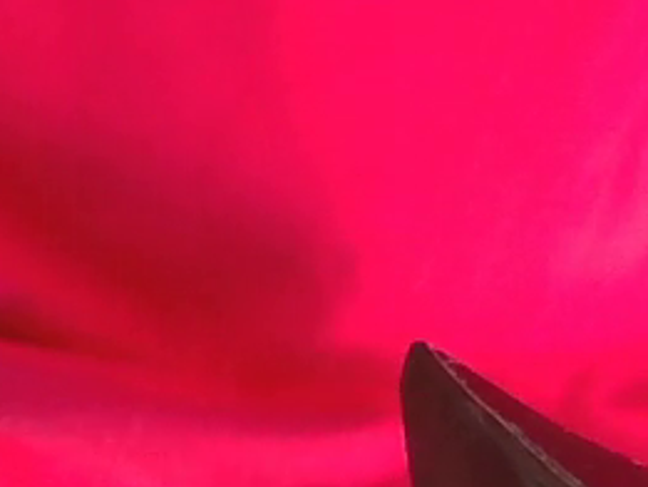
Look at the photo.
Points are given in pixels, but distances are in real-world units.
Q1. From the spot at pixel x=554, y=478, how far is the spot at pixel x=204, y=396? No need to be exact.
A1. 0.07 metres

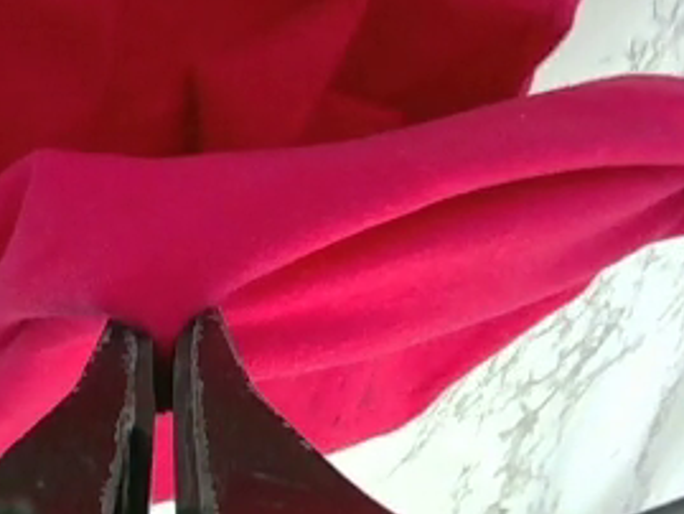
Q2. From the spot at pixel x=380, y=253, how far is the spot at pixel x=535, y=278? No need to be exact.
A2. 0.06 metres

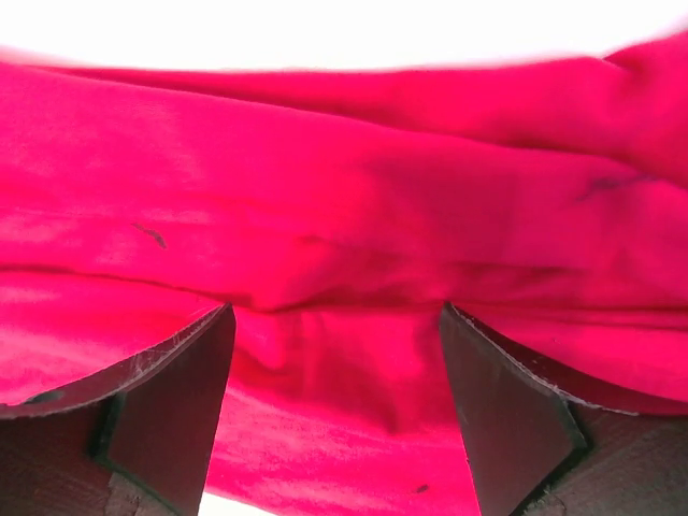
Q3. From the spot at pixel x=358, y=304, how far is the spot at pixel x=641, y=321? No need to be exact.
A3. 0.10 metres

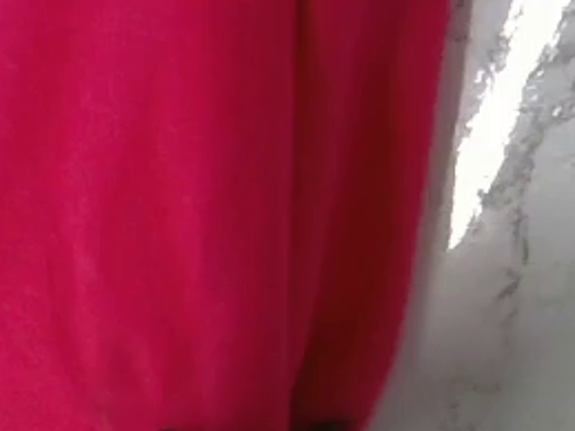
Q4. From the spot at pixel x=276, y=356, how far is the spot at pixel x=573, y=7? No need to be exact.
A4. 0.06 metres

